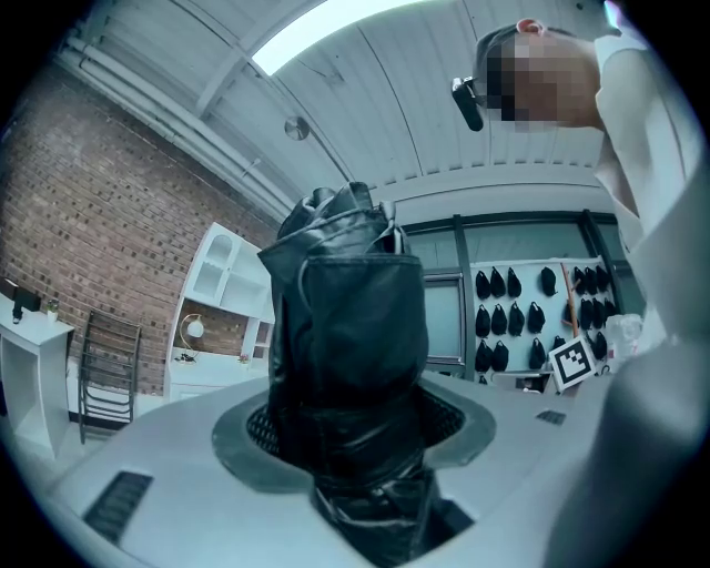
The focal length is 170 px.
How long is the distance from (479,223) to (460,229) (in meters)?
0.29

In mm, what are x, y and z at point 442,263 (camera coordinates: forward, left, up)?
(1741, -969, 265)

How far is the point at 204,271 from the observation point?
3.559 feet

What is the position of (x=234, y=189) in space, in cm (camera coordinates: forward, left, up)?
(152.4, 139.0, 113.3)

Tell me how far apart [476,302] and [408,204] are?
1.22 meters

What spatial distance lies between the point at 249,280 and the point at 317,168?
1.45 m

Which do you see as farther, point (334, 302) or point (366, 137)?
point (366, 137)

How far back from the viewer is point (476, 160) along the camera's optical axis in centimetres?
121.9

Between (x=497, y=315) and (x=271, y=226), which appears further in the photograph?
(x=271, y=226)

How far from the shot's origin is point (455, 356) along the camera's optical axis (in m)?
1.26

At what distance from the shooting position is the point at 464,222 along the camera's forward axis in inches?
63.81

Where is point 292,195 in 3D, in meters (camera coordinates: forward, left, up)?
(2.006, 0.842, 1.226)

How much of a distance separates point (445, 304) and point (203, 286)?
6.979 ft

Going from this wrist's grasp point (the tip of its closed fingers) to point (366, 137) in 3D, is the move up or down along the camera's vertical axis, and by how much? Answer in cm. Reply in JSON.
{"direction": "up", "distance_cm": 148.0}

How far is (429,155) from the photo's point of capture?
4.359ft

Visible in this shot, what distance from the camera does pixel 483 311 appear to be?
4.169 feet

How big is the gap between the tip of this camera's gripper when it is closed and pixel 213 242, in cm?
164.6

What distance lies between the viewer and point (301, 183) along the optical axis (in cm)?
190.4

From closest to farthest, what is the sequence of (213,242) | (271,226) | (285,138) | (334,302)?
(334,302)
(213,242)
(285,138)
(271,226)

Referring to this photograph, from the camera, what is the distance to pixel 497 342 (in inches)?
45.34

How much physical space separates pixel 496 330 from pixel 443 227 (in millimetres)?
1254

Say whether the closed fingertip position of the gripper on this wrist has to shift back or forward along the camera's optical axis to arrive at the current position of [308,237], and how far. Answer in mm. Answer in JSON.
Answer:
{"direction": "back", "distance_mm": 32}

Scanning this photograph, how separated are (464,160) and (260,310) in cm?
254.9

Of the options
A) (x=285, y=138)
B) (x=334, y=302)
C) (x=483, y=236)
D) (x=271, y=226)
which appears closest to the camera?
(x=334, y=302)

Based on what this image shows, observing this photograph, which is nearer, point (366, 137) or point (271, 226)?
point (366, 137)

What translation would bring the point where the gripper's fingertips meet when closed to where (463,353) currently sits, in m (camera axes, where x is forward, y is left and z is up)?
(1.109, -0.902, -0.507)

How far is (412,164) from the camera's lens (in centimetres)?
147.3
